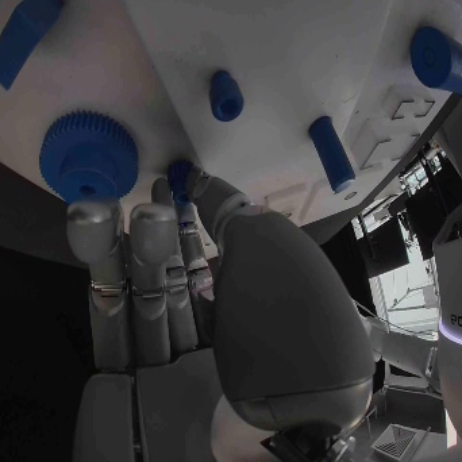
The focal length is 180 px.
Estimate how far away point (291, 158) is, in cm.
12.8
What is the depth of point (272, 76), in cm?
6.9
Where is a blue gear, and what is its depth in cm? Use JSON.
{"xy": [84, 153], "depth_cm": 7.0}
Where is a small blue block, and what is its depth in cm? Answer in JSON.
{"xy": [341, 173], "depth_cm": 8.9}
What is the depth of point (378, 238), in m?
1.263
